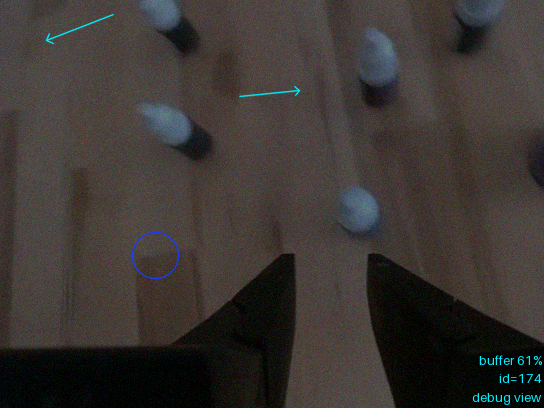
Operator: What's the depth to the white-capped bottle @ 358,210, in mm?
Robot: 141 millimetres.
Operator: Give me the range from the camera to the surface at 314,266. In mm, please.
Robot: 180 millimetres.
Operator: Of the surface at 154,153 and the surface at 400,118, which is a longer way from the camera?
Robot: The surface at 154,153.
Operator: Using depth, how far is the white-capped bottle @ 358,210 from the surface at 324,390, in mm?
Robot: 88 millimetres.
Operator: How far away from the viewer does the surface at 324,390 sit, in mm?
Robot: 167 millimetres.
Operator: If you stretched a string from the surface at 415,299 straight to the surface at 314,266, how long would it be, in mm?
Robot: 109 millimetres.
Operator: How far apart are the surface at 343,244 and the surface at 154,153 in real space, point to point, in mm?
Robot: 124 millimetres.
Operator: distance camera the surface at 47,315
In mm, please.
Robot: 221 millimetres.
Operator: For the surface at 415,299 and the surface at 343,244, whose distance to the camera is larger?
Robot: The surface at 343,244.
